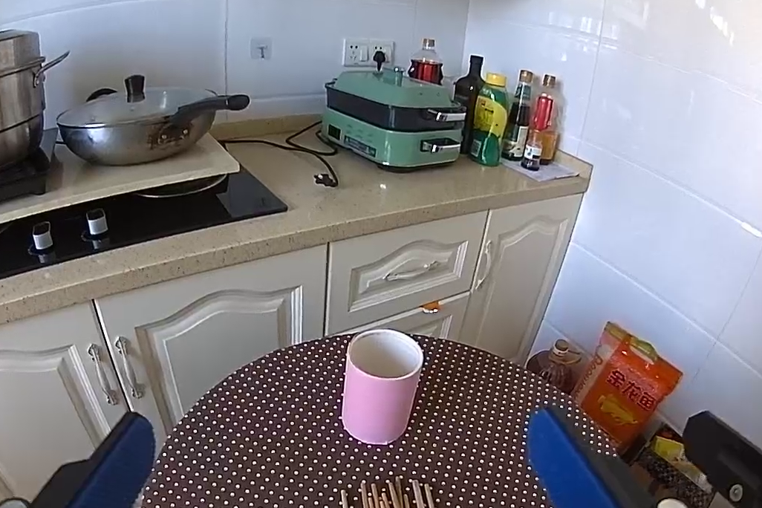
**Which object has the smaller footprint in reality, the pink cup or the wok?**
pink cup

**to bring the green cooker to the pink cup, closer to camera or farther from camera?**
closer

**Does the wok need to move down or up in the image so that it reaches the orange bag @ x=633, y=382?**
down

